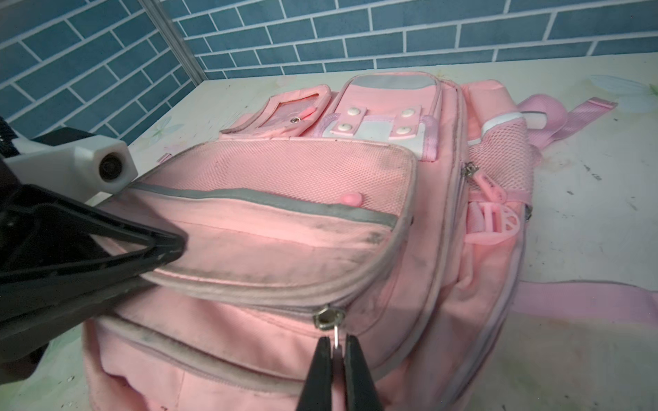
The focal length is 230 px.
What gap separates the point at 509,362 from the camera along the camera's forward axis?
0.534ft

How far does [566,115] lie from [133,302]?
0.41m

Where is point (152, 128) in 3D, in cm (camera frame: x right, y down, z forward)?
(-44.5, -18.2, 60.3)

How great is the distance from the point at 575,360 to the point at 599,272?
0.240ft

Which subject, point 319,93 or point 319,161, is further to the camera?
point 319,93

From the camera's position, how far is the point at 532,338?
0.550 feet

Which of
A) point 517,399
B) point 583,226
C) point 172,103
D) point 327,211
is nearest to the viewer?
point 327,211

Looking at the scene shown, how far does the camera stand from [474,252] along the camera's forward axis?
17.0 cm

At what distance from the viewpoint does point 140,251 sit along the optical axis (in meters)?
0.11

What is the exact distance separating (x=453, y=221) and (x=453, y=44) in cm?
40.3

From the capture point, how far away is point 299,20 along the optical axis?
0.50 meters

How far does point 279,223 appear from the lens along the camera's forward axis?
12.7cm

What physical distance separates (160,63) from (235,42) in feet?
0.74

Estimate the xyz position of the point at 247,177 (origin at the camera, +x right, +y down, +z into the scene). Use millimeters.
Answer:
(-60, -19, 175)

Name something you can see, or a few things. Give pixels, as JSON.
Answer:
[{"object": "metal slider", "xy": [328, 317]}]

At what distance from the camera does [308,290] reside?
0.10 meters

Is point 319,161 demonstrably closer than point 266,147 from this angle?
Yes

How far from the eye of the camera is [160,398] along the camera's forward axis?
0.12m
